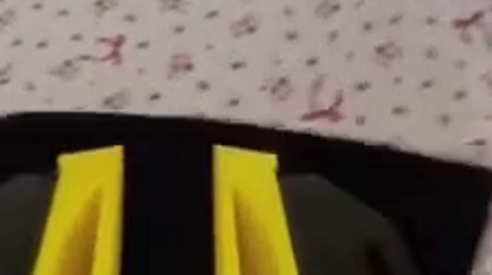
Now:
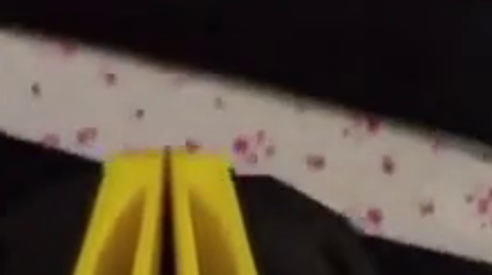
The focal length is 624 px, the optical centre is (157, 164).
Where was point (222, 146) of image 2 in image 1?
out of view
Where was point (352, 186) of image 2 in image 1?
out of view
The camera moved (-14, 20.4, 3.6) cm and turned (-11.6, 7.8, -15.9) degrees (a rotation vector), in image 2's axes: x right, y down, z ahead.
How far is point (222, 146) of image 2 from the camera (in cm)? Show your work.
Same point in image 1: out of view, so can't triangulate
Depth by eye ≈ 26.4 cm
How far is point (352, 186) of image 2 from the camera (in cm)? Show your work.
Same point in image 1: out of view, so can't triangulate
Depth by eye ≈ 26.3 cm
